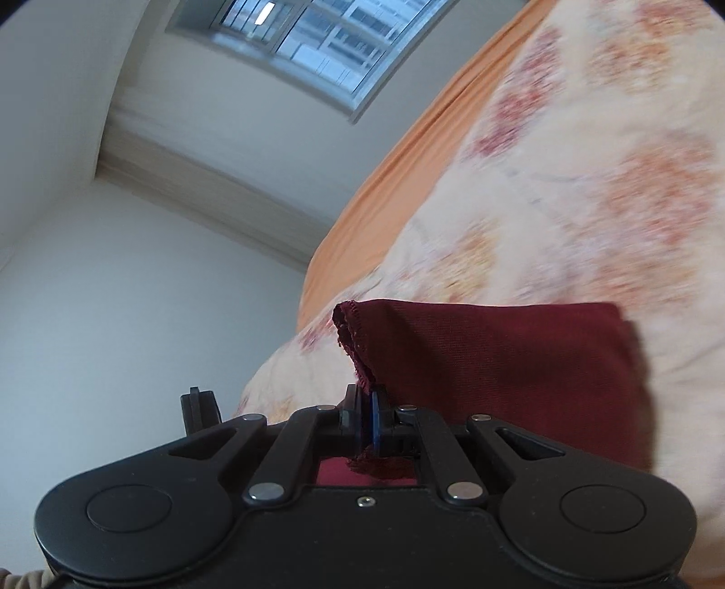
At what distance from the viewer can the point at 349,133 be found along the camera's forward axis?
2251mm

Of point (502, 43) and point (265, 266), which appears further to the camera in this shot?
point (265, 266)

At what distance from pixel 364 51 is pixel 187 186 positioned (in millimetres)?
1850

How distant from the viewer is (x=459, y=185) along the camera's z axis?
1.645ft

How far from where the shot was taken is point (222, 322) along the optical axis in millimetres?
2143

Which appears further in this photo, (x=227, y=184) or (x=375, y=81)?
(x=227, y=184)

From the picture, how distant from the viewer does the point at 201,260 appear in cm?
233.4

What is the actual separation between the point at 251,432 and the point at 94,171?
321.1 cm

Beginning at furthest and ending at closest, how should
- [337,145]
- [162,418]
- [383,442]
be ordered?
[337,145], [162,418], [383,442]

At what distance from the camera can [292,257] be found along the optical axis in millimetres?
2864

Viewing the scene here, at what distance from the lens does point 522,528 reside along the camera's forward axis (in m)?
0.04

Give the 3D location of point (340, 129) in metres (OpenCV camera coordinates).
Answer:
(-0.197, -1.341, 2.229)

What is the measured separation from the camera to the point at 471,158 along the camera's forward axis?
0.48 metres

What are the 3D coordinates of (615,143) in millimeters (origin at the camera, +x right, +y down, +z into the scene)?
(255, -174, 246)

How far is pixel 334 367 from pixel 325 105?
2.19 m

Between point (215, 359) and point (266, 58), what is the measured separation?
2.20 metres

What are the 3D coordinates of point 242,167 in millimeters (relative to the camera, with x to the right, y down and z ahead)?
(-977, -1124, 2332)

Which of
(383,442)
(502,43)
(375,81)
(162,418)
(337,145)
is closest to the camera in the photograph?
(383,442)

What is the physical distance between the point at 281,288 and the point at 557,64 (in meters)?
2.55

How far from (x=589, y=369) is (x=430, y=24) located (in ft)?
8.08

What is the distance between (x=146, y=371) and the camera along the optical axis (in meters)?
1.61

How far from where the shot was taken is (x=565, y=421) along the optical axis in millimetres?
151
